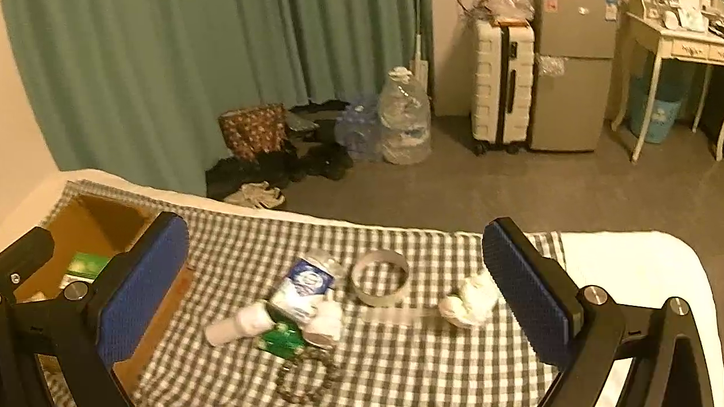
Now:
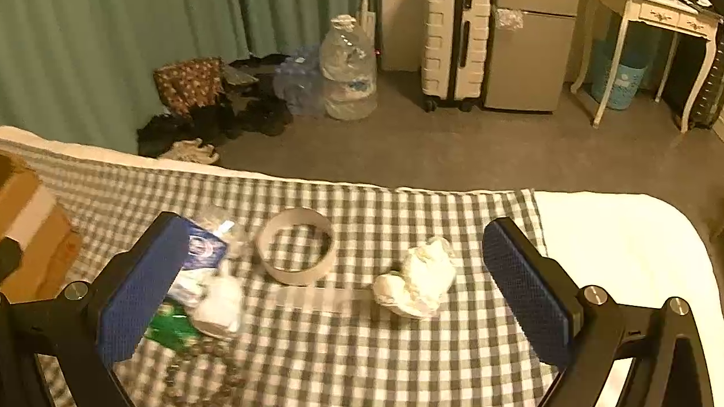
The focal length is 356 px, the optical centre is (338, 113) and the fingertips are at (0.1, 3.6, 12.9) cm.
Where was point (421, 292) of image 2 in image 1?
[473, 308]
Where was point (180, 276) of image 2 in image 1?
[295, 300]
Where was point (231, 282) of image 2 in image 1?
[334, 305]
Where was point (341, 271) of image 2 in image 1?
[413, 295]
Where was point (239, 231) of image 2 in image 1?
[335, 268]
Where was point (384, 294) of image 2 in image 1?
[446, 309]
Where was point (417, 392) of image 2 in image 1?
[468, 382]
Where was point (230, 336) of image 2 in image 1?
[332, 344]
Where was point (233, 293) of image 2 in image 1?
[336, 312]
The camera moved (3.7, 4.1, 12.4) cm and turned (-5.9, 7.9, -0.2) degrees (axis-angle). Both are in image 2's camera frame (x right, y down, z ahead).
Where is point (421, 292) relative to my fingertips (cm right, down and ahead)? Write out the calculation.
Match in image 1: (473, 308)
Lens distortion: too large to triangulate
Estimated depth ~ 26.6 cm
Right of the camera ~ 7.0 cm
Down from the camera ~ 15.0 cm
Offset = (right, down, depth) - fingertips = (7.0, 15.0, 26.6) - (0.1, 3.6, 12.9) = (6.9, 11.4, 13.7) cm
Would the fingertips close on that exact spot? no
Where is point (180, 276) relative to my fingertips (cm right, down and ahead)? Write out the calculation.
Match in image 1: (295, 300)
Lens distortion: too large to triangulate
Estimated depth ~ 26.5 cm
Right of the camera ~ -13.8 cm
Down from the camera ~ 14.2 cm
Offset = (right, down, depth) - fingertips = (-13.8, 14.2, 26.5) - (0.1, 3.6, 12.9) = (-13.9, 10.6, 13.6) cm
Would the fingertips close on that exact spot? no
